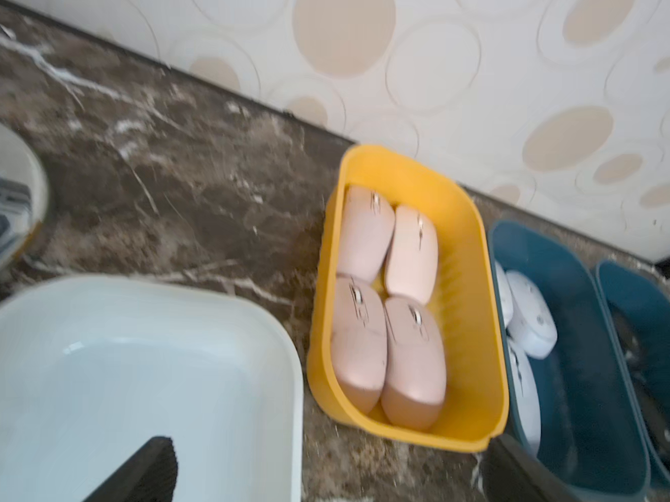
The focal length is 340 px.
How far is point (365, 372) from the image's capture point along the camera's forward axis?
0.259 meters

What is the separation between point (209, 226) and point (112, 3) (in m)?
0.240

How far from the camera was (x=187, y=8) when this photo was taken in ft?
1.126

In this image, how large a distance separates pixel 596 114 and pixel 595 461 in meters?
0.376

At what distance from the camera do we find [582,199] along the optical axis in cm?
56.1

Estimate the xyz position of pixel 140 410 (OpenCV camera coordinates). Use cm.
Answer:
(-12.8, 9.9, 21.7)

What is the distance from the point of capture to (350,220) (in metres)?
0.326

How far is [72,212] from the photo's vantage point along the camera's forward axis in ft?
0.835

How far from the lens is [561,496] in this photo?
7.0 cm

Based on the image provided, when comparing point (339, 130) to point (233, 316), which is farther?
point (339, 130)

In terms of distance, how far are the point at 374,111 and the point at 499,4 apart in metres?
0.158

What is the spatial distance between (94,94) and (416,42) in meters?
0.320

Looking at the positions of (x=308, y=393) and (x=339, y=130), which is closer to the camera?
(x=308, y=393)

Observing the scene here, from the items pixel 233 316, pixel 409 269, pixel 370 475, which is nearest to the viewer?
pixel 233 316

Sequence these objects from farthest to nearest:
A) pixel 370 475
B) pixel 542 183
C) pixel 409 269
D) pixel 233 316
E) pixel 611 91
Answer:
1. pixel 542 183
2. pixel 611 91
3. pixel 409 269
4. pixel 370 475
5. pixel 233 316

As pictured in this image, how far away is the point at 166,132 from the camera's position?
12.62 inches

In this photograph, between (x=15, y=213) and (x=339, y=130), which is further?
(x=339, y=130)

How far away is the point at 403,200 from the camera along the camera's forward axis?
1.263 feet

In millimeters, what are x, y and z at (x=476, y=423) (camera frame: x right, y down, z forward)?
(111, 127, 265)

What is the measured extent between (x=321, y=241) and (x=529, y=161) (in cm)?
35.3

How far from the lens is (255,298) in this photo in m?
0.286

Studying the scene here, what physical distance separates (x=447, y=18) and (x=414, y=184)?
0.513ft

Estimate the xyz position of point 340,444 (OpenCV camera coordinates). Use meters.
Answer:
(0.004, 0.143, 0.263)
